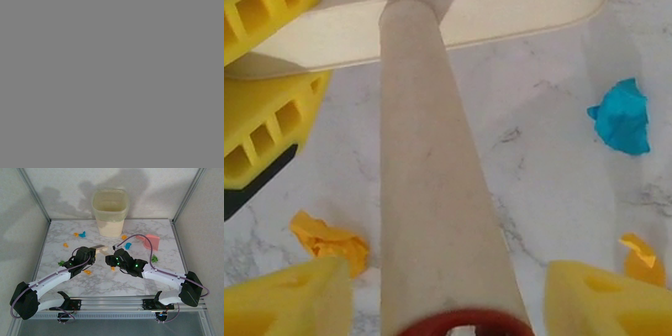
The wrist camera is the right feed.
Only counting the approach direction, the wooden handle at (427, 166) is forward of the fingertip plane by 0.9 cm.
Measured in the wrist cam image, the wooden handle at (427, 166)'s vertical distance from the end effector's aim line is 2.1 cm up.
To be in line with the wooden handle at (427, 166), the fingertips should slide 0.4 cm to the left.
